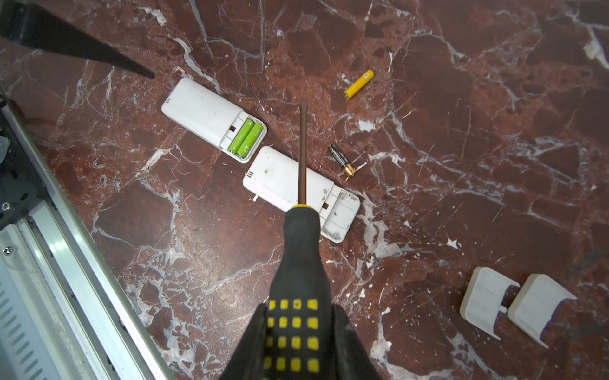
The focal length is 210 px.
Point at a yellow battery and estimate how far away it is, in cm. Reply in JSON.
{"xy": [369, 74], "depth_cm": 26.7}
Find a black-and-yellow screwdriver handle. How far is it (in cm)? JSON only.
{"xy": [299, 357], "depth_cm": 6.2}
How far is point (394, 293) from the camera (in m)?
0.228
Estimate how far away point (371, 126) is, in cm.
26.4
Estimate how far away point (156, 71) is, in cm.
30.1
